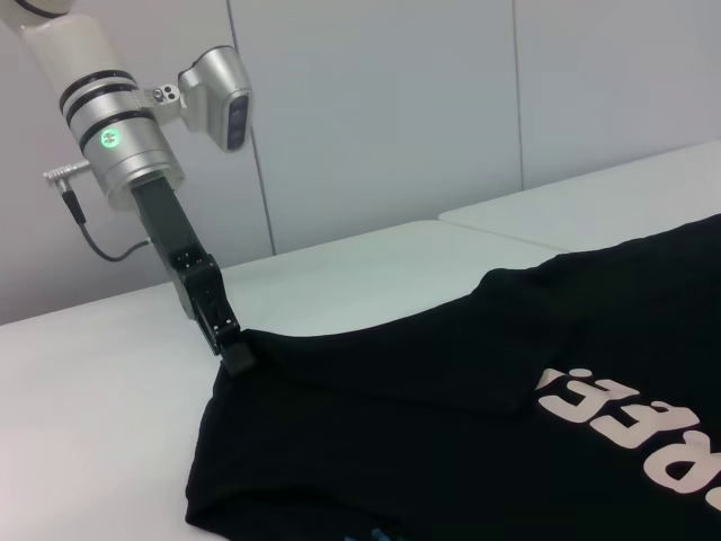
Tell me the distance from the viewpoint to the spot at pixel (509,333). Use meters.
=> Roughly 0.506 meters.
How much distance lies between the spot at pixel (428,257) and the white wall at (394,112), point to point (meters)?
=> It's about 0.264 meters.
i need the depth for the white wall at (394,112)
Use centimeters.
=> Estimated at 91.5 centimeters.
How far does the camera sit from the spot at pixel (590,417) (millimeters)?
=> Close to 383 millimeters.
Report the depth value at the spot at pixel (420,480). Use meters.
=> 0.349 meters.
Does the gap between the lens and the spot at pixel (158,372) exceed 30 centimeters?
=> Yes.
